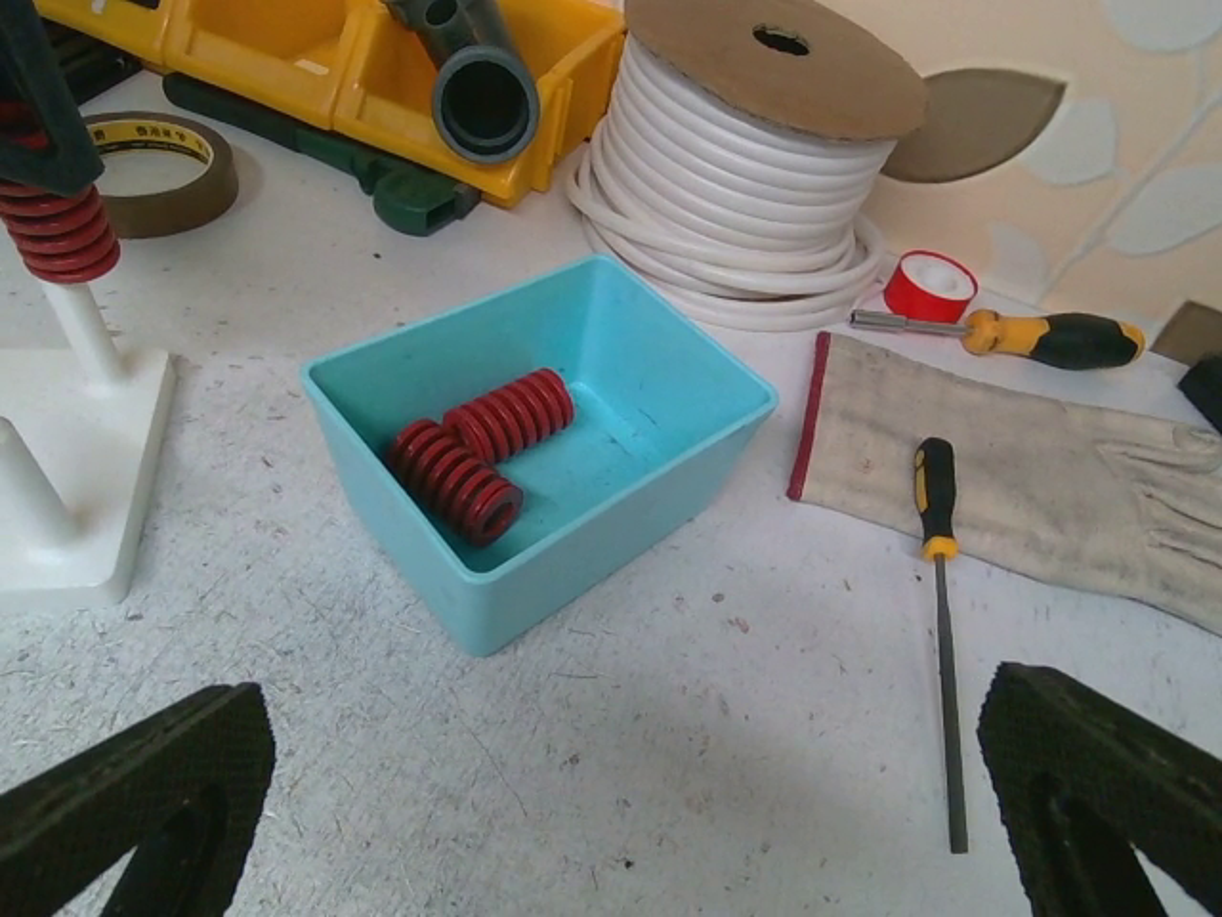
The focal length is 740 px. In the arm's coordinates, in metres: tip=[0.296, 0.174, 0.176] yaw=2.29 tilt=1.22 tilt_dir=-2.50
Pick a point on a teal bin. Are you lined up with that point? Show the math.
Teal bin: at (673, 409)
Where the gripper would land if lowered vertically: below the picture
Error right in the picture: about 0.051 m
Error up in the picture: about 0.199 m
Picture right, in the arm's axes = (cos(yaw), sin(yaw)) = (cos(2.29), sin(2.29)) = (-0.659, 0.752)
Picture up, in the arm's axes = (-sin(yaw), cos(yaw)) = (-0.752, -0.659)
Move = error right * picture right + error up * picture up = 0.051 * (-0.659, 0.752) + 0.199 * (-0.752, -0.659) = (-0.183, -0.093) m
Goal = tip + move = (0.296, 0.174) + (-0.183, -0.093) = (0.113, 0.081) m
Distance to move = sqrt((-0.183)^2 + (-0.093)^2) = 0.205 m
Lined up (within 0.02 m)? 0.205 >= 0.02, so no
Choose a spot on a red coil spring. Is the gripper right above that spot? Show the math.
Red coil spring: at (65, 239)
Where the gripper would land if lowered vertically: below the picture
Error right in the picture: about -0.170 m
Error up in the picture: about 0.170 m
Picture right, in the arm's axes = (cos(yaw), sin(yaw)) = (cos(2.29), sin(2.29)) = (-0.659, 0.752)
Picture up, in the arm's axes = (-sin(yaw), cos(yaw)) = (-0.752, -0.659)
Move = error right * picture right + error up * picture up = -0.170 * (-0.659, 0.752) + 0.170 * (-0.752, -0.659) = (-0.016, -0.240) m
Goal = tip + move = (0.296, 0.174) + (-0.016, -0.240) = (0.280, -0.066) m
Distance to move = sqrt((-0.016)^2 + (-0.240)^2) = 0.241 m
Lined up (within 0.02 m)? 0.241 >= 0.02, so no
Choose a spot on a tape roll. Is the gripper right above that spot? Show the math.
Tape roll: at (155, 214)
Where the gripper would land if lowered vertically: below the picture
Error right in the picture: about -0.216 m
Error up in the picture: about 0.305 m
Picture right, in the arm's axes = (cos(yaw), sin(yaw)) = (cos(2.29), sin(2.29)) = (-0.659, 0.752)
Picture up, in the arm's axes = (-sin(yaw), cos(yaw)) = (-0.752, -0.659)
Move = error right * picture right + error up * picture up = -0.216 * (-0.659, 0.752) + 0.305 * (-0.752, -0.659) = (-0.087, -0.363) m
Goal = tip + move = (0.296, 0.174) + (-0.087, -0.363) = (0.209, -0.189) m
Distance to move = sqrt((-0.087)^2 + (-0.363)^2) = 0.373 m
Lined up (within 0.02 m)? 0.373 >= 0.02, so no
